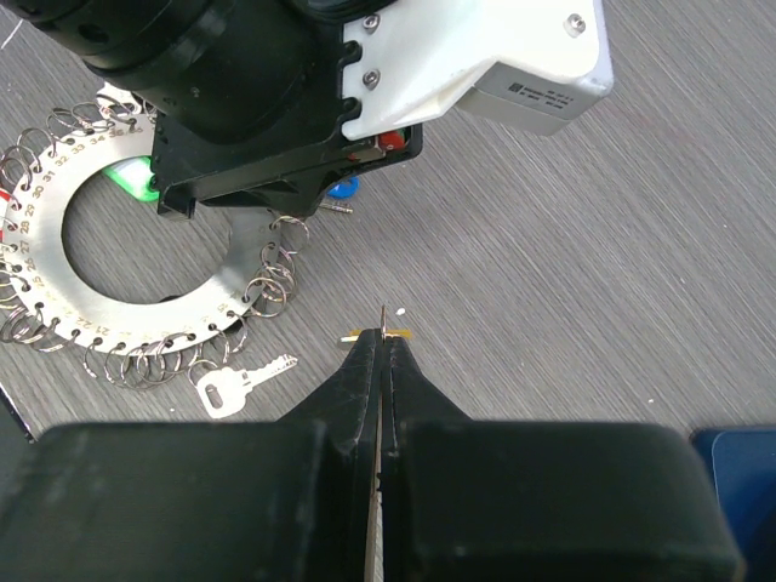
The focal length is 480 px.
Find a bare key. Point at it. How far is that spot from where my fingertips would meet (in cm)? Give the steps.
Where the fingertips would meet: pixel (380, 347), depth ≈ 14.9 cm
Bare key: pixel (227, 382), depth ≈ 25.1 cm
Forward = object depth − fingertip depth = 25.1 − 14.9 = 10.2 cm
Right of the fingertips ≈ -8.3 cm
Down from the fingertips ≈ 3.1 cm
Total distance = √(forward² + right² + down²) = √(10.2² + (-8.3)² + 3.1²) = 13.5 cm
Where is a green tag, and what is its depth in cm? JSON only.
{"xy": [133, 175], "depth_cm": 26.7}
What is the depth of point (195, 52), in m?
0.12
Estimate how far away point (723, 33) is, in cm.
40.1
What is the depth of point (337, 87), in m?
0.14
